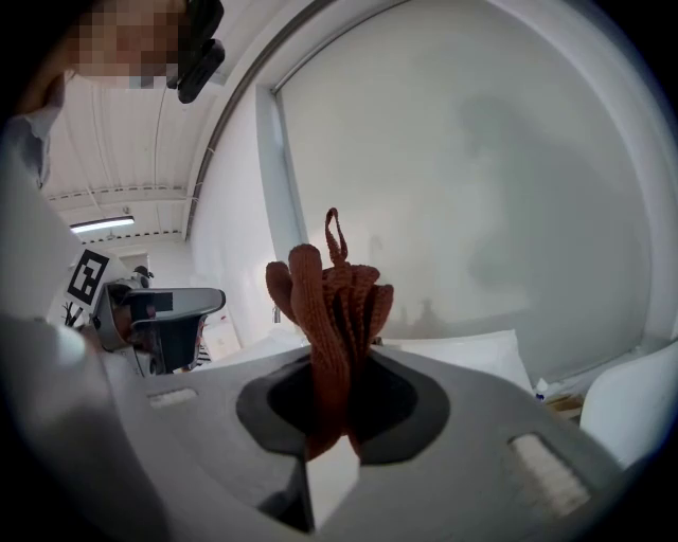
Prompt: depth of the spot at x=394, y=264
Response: 0.557 m from the camera.

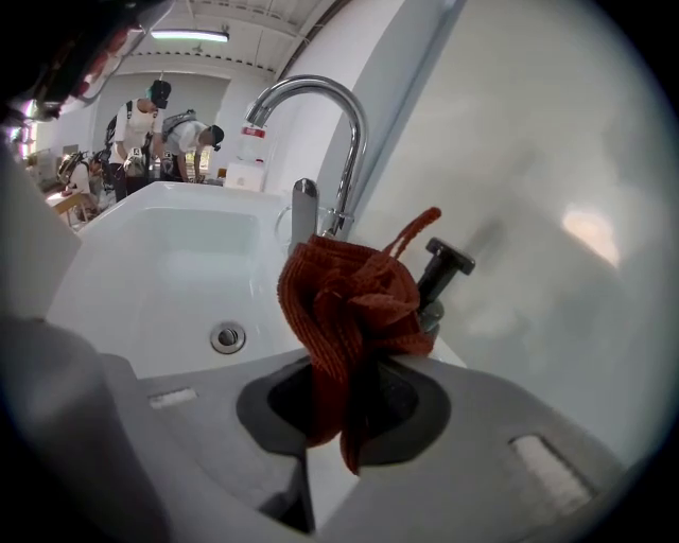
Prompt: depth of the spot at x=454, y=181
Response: 0.270 m from the camera.

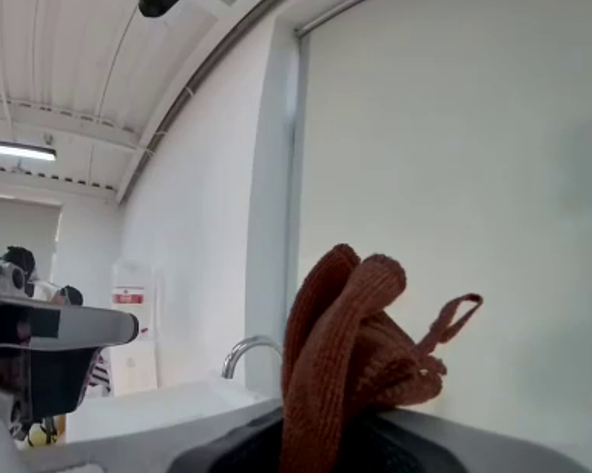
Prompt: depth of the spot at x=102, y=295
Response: 3.197 m from the camera.

